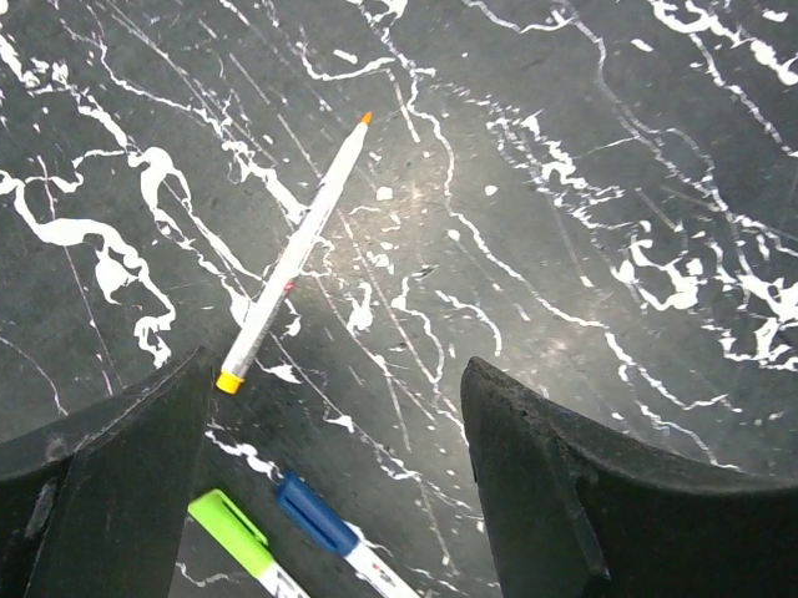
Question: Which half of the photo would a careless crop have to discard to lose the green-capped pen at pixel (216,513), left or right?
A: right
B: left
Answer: B

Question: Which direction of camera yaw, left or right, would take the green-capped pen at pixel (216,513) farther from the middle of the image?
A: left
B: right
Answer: B

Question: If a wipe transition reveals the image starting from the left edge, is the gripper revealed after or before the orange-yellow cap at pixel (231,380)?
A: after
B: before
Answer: A

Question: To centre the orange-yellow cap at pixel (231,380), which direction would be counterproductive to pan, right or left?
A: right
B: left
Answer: A

